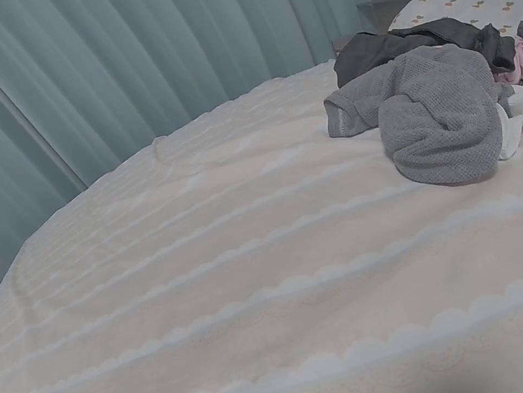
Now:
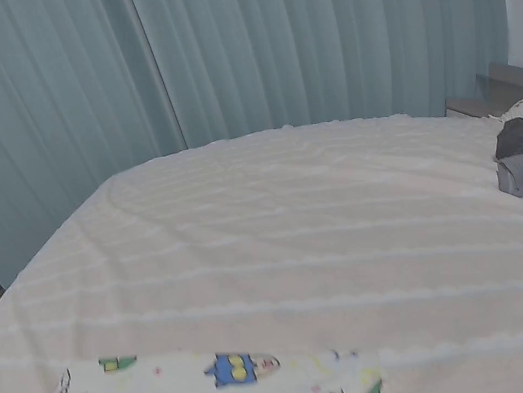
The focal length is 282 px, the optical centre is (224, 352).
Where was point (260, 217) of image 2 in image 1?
[78, 281]
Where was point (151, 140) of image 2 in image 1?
[49, 188]
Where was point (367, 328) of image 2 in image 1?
out of view
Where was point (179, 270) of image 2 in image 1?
[20, 358]
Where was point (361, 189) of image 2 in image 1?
[165, 210]
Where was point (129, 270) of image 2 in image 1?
[0, 361]
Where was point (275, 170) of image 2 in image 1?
[116, 208]
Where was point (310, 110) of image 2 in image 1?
[187, 108]
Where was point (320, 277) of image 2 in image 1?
[84, 350]
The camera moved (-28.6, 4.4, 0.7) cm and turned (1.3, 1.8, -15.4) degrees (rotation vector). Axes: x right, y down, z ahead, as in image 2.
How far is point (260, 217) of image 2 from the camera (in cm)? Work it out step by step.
Match in image 1: (78, 281)
Lens distortion: too large to triangulate
Depth by eye ≈ 43.8 cm
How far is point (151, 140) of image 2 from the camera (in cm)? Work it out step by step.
Match in image 1: (49, 188)
Lens distortion: too large to triangulate
Depth by eye ≈ 110.9 cm
